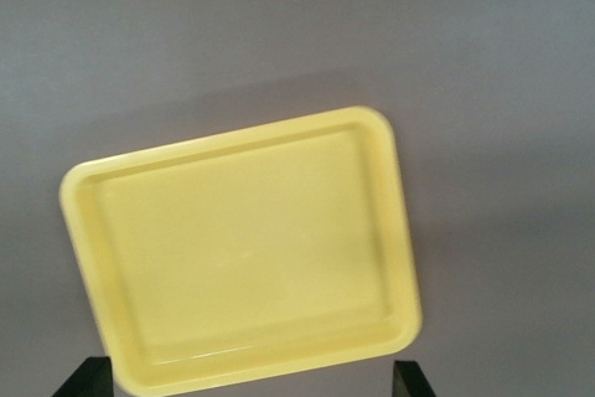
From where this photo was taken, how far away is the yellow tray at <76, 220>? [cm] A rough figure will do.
48 cm
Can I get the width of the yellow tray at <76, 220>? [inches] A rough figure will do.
13 in
